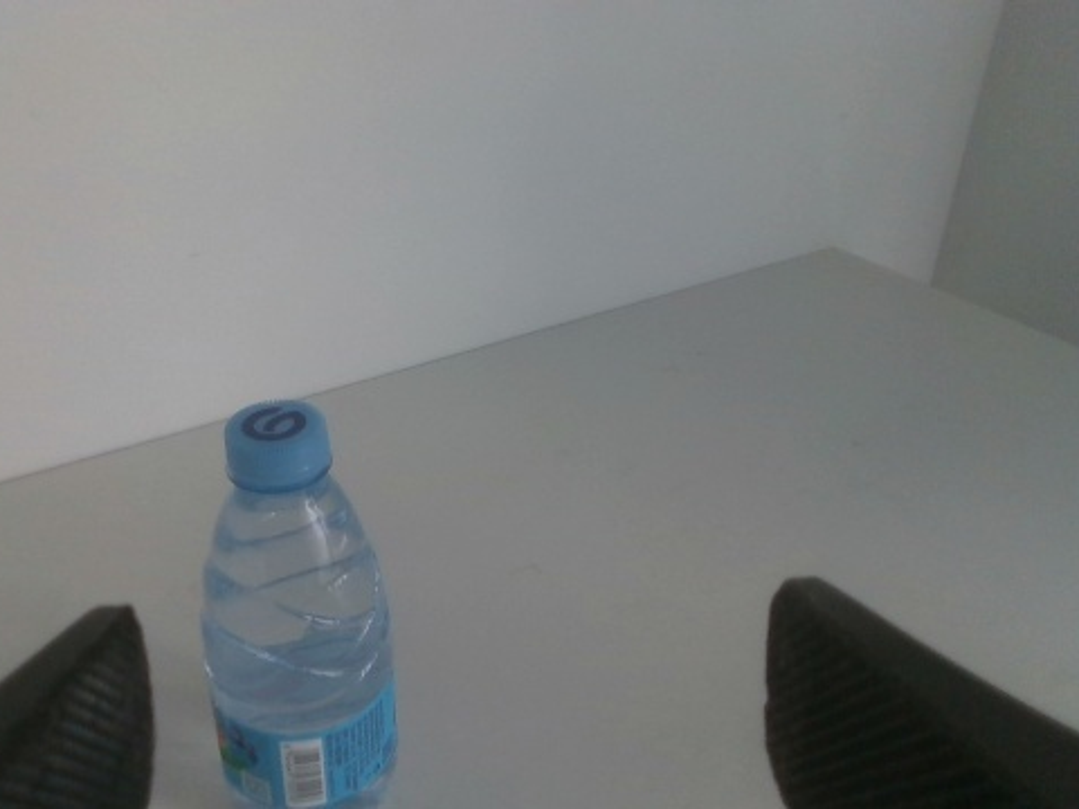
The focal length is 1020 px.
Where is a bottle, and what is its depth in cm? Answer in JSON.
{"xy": [295, 607], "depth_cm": 32.3}
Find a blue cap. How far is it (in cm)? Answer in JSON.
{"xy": [277, 434], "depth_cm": 31.2}
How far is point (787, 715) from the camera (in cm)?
11.3
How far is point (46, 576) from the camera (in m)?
0.502
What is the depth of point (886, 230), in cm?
87.8
